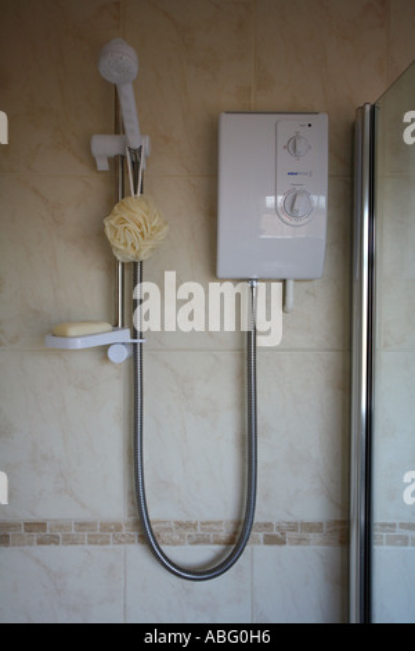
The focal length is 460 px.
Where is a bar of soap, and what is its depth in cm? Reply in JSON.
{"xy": [80, 328], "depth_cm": 79.3}
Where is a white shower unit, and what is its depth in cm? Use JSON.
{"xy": [271, 195], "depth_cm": 85.5}
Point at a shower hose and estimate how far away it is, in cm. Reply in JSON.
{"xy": [249, 448], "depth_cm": 91.4}
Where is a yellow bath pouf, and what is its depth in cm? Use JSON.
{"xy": [134, 229], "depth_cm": 81.1}
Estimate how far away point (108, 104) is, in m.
0.93
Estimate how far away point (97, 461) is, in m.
0.95
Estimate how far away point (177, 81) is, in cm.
92.0
